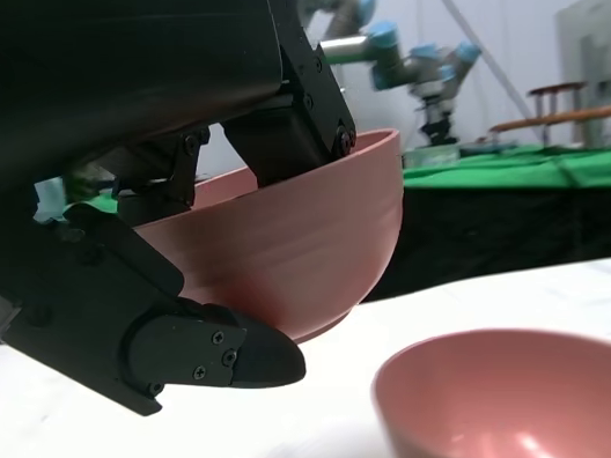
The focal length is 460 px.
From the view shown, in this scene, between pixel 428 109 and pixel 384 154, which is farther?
pixel 428 109

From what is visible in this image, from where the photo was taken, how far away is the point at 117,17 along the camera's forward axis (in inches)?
2.45

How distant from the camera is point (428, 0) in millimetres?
2153

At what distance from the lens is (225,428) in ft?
0.990

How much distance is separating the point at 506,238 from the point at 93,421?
2.542 feet

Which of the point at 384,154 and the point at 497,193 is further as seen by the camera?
the point at 497,193

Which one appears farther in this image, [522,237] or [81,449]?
[522,237]

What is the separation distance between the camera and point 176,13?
0.229 feet

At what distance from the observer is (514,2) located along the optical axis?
2174mm

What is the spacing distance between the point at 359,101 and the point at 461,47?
21.05 inches

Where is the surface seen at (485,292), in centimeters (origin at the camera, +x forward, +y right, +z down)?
(50.8, 19.6, 6.9)

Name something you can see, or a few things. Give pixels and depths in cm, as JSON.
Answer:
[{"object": "held bowl", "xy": [296, 239], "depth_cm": 13.0}]

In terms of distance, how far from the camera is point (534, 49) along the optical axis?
2.202 m

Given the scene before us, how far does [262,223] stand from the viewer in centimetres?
12.4

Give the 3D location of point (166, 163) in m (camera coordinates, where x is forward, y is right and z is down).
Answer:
(0.147, -0.045, -0.021)

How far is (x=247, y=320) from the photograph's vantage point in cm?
11.9

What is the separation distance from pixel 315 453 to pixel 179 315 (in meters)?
0.196

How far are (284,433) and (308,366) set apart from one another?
0.317 feet
